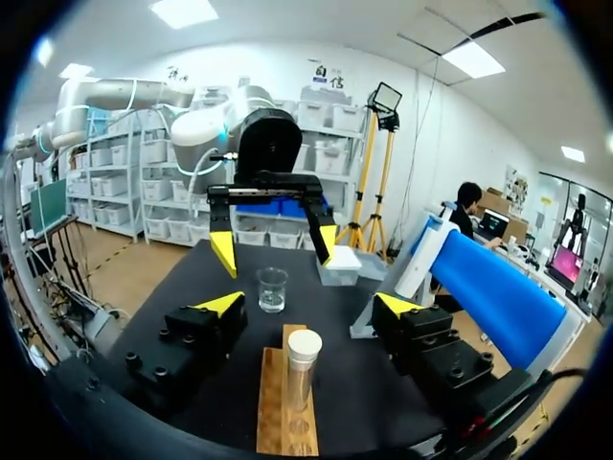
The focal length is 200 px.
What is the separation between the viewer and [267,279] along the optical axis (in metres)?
0.417

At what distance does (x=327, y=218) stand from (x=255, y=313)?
30.5 cm

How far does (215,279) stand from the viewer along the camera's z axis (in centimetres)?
48.7

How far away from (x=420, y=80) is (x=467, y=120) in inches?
40.24

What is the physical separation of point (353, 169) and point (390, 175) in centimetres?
54.1

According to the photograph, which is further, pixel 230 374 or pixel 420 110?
pixel 420 110

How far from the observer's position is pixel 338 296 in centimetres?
49.7

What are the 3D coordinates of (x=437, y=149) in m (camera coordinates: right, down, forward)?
(1.749, -1.033, 2.261)

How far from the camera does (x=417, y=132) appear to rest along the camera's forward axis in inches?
85.18

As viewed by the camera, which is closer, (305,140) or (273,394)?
(273,394)

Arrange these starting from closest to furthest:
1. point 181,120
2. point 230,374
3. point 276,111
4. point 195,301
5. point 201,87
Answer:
point 276,111, point 230,374, point 181,120, point 195,301, point 201,87

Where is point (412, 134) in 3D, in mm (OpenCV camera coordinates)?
(1300, -1152, 2170)

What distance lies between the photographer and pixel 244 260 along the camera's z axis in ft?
2.004

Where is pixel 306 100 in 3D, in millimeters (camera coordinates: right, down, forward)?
(-41, -1416, 1991)

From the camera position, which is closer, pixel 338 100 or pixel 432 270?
pixel 432 270

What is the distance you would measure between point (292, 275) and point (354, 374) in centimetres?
33.8

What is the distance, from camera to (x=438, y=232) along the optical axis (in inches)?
8.81

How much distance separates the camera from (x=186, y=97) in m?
0.468

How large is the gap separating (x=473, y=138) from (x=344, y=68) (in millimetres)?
2267

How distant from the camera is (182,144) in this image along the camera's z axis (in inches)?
10.74

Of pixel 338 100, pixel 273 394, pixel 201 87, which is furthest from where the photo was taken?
pixel 338 100

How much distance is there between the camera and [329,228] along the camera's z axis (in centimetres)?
21.0

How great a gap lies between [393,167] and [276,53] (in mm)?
2040
